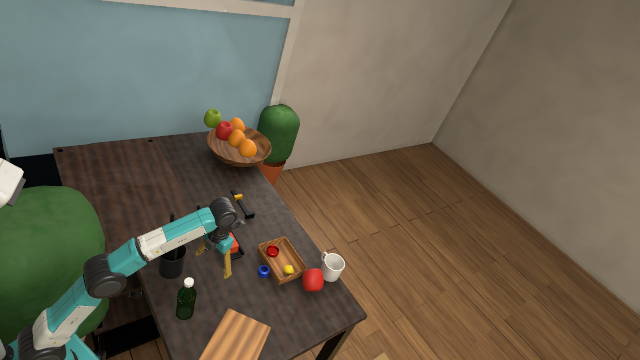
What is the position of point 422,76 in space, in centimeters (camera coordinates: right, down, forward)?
(112.9, -114.0, 416.8)

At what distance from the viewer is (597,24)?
3643 millimetres

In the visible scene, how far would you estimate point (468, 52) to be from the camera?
14.336 ft

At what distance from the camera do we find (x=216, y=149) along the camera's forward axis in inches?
92.96

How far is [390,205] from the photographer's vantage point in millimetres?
3956

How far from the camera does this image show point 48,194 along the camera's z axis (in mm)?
1516

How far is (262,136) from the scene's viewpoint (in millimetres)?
2505

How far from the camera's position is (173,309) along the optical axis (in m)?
1.532

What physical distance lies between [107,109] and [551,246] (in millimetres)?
4528

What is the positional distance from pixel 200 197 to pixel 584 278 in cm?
405.6

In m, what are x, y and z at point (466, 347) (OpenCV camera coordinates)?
(1.117, 1.278, 2.886)

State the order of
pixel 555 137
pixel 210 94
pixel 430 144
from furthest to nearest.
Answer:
pixel 430 144 > pixel 555 137 > pixel 210 94

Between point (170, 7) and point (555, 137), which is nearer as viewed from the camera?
point (170, 7)

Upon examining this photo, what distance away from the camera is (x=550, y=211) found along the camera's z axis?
427.7cm

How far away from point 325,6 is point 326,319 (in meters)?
2.249

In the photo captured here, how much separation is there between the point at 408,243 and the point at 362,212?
0.526 metres

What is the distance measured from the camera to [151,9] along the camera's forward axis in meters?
2.152

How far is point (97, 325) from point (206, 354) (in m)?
0.725

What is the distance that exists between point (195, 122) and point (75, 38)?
94.3 cm

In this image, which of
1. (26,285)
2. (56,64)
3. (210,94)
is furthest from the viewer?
(210,94)

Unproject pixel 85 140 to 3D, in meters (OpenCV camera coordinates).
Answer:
(-1.514, -0.255, 2.443)

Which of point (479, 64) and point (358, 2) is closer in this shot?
point (358, 2)
